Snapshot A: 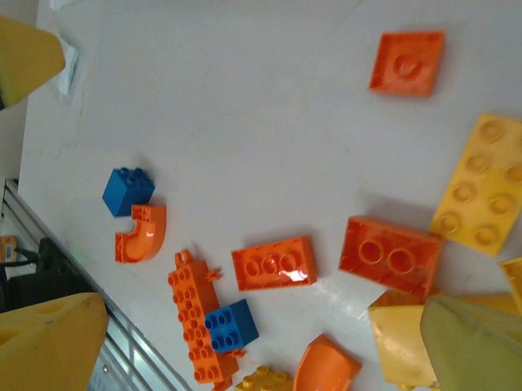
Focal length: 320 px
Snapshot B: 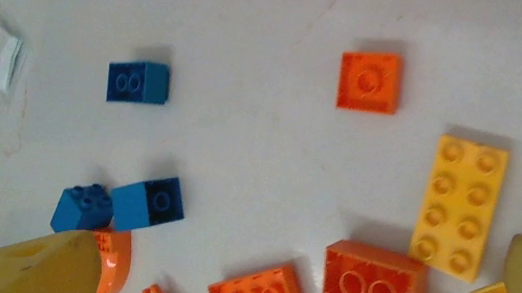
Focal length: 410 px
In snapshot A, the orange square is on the right.
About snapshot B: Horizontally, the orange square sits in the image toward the right.
